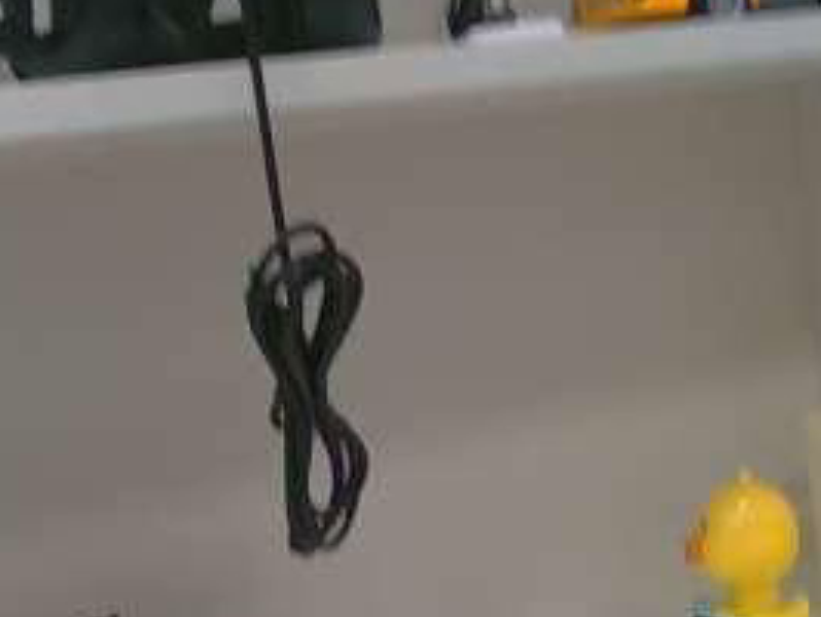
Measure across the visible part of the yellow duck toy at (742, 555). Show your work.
Actual size ≈ 5.4 cm
Opposite edges: (690, 562), (797, 549)
Apparent size = √((797 - 690)² + (562 - 549)²) = 108 px
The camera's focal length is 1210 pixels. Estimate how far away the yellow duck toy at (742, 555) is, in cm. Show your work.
Distance = focal length · actual size / apparent size = 1210 · 5.4 / 108 = 60.5 cm
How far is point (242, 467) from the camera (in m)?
0.686
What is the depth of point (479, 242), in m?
0.728
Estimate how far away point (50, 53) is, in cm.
44.5
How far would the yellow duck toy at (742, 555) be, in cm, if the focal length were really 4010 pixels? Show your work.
Distance = focal length · actual size / apparent size = 4010 · 5.4 / 108 = 200.5 cm
